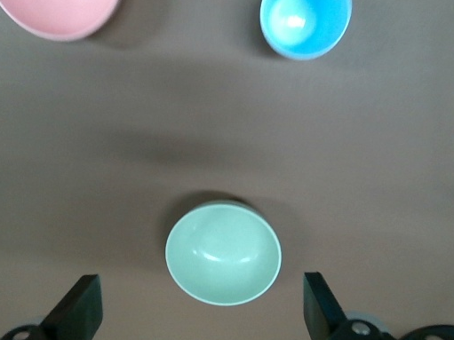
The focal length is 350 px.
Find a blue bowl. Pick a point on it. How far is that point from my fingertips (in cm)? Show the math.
Where the fingertips would meet: at (203, 277), depth: about 16.4 cm
Blue bowl: at (306, 9), depth: about 35.3 cm
Ahead = object depth - fingertip depth = 35.3 - 16.4 = 18.9 cm
Right of the fingertips: about 9.3 cm
Down from the fingertips: about -20.7 cm
Straight-line distance = sqrt(ahead^2 + right^2 + down^2) = sqrt(18.9^2 + 9.3^2 + (-20.7)^2) = 29.5 cm
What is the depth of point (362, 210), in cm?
42.3
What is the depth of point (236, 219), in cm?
42.9
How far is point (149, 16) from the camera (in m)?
0.374
